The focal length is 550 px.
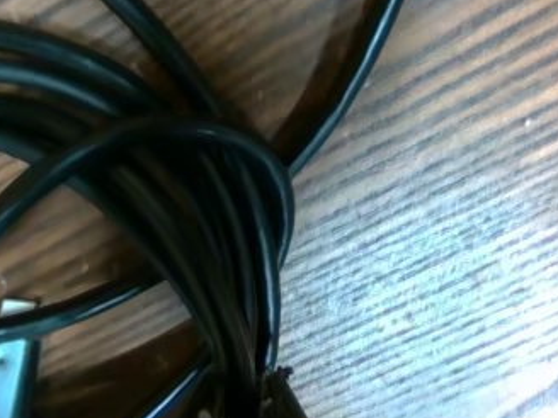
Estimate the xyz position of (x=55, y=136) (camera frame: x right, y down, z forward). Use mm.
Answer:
(-39, -13, 95)

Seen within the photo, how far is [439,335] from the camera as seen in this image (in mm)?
116

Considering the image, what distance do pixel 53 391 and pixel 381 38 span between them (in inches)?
3.91

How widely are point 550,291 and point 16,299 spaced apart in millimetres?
108

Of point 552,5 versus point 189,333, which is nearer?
point 552,5

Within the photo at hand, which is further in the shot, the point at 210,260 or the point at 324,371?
the point at 324,371

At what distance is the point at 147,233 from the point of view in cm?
9.7

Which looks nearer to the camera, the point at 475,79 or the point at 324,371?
the point at 475,79

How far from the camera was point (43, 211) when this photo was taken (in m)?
0.10

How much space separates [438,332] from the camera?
11.6cm

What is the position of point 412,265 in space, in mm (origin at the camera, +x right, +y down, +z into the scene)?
(26, 11, 110)

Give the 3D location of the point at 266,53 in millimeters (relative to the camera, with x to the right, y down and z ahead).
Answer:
(-2, -26, 94)

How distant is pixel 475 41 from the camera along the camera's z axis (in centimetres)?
9.4

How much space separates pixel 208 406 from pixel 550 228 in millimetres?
73

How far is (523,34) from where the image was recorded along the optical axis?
0.309ft

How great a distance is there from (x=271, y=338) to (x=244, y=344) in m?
0.01

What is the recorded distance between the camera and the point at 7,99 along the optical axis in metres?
0.09

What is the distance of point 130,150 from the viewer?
95 mm

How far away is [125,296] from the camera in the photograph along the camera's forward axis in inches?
4.17

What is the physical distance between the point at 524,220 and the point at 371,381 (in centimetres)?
4.6
